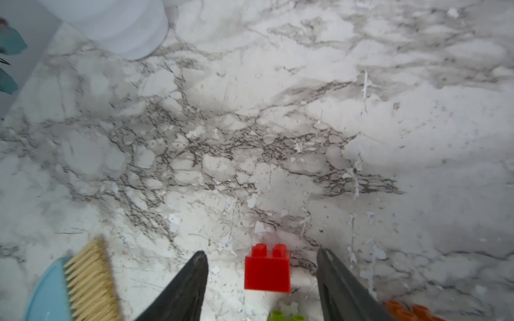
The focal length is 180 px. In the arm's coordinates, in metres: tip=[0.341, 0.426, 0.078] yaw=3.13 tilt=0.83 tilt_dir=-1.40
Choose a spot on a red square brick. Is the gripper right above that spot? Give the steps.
Red square brick: pixel (268, 269)
Where the gripper would land: (269, 253)
Error right in the picture: about -0.001 m
Error up in the picture: about -0.009 m
Picture right, in the arm's axes = (cos(yaw), sin(yaw)) = (cos(3.13), sin(3.13)) = (-1.000, 0.012)
Picture up, in the arm's axes = (-sin(yaw), cos(yaw)) = (-0.012, -1.000)
Move = error right * picture right + error up * picture up = -0.001 * (-1.000, 0.012) + (-0.009) * (-0.012, -1.000) = (0.001, 0.009) m
Goal = tip + move = (0.341, 0.426) + (0.001, 0.009) = (0.342, 0.435) m
Length of the move = sqrt(0.001^2 + 0.009^2) = 0.009 m
Lined up (within 0.02 m)? 0.009 < 0.02, so yes
